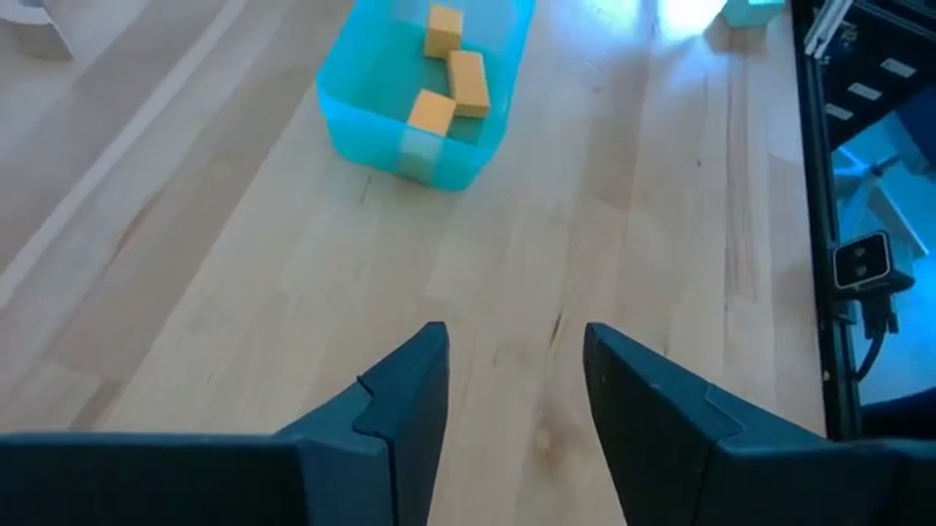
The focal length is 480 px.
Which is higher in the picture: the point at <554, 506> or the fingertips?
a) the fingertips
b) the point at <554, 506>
a
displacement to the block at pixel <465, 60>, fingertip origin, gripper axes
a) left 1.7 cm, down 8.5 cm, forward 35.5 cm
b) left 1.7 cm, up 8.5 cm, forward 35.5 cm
b
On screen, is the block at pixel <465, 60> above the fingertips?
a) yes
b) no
a
